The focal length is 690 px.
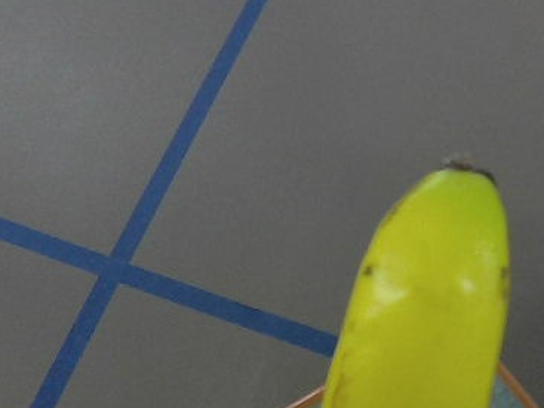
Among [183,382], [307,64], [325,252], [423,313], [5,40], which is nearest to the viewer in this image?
[423,313]

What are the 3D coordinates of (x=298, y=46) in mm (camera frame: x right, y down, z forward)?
(14, -83, 372)

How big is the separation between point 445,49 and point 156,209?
171 mm

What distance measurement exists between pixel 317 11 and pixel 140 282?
6.93 inches

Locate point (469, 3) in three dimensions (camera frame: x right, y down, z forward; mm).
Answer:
(107, -108, 375)

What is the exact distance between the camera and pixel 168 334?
307mm

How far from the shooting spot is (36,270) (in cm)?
32.7

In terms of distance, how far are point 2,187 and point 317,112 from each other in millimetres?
160

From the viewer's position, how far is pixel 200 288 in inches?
12.41

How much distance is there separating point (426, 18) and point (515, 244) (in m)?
0.136

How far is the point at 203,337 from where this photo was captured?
0.999 feet

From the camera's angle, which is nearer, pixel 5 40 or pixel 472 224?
pixel 472 224

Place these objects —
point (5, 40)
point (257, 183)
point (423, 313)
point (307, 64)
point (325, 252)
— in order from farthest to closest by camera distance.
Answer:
1. point (5, 40)
2. point (307, 64)
3. point (257, 183)
4. point (325, 252)
5. point (423, 313)

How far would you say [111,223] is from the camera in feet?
1.097

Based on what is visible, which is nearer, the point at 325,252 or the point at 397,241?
the point at 397,241

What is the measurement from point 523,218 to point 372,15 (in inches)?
5.49

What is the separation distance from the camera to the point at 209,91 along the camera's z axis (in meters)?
0.364

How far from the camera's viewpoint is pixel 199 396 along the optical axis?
0.293 m

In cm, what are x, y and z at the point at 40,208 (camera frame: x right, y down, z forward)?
(-11.1, 0.3, 34.2)

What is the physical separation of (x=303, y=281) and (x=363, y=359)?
186mm

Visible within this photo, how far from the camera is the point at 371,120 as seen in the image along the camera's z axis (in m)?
0.347

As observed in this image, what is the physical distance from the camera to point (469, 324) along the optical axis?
12.2cm
